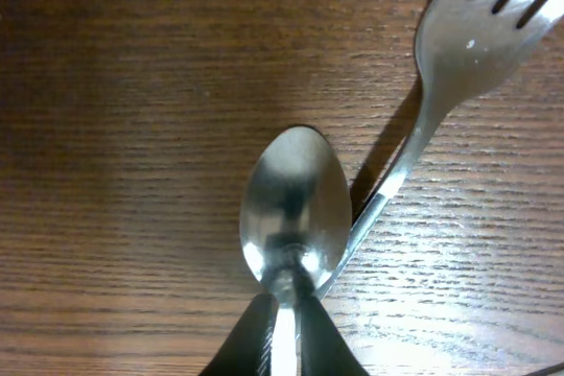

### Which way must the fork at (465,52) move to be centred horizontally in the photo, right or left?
Left.

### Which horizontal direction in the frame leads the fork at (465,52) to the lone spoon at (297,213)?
Left.

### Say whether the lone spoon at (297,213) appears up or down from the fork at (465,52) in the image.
Down.

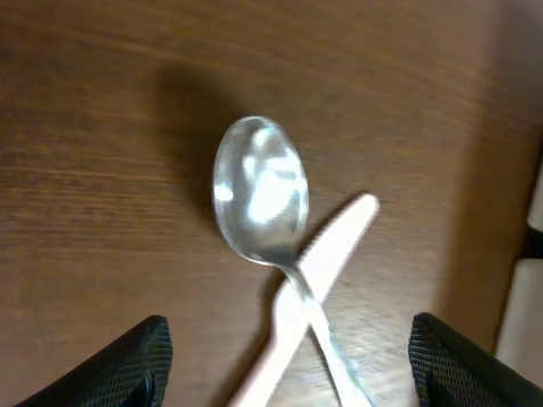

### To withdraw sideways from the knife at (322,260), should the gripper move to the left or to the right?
Left.

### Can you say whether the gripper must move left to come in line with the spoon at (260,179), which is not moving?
Yes.

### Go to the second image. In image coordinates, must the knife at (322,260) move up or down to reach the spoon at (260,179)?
Up.

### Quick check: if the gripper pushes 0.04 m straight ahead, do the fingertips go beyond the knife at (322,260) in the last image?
No.

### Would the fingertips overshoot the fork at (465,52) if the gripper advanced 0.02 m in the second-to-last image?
Yes.

